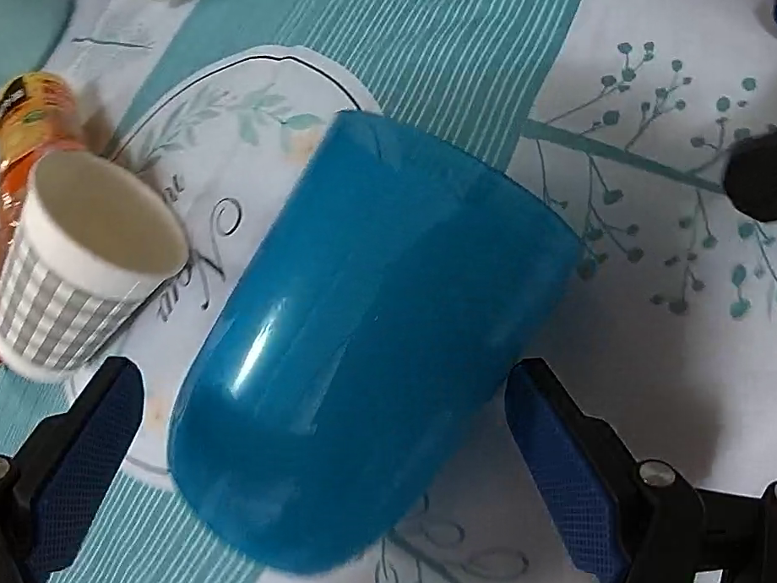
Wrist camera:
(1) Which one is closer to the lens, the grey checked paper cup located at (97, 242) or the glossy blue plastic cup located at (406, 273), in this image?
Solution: The glossy blue plastic cup.
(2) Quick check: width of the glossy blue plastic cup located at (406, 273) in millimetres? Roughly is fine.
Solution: Approx. 60 millimetres.
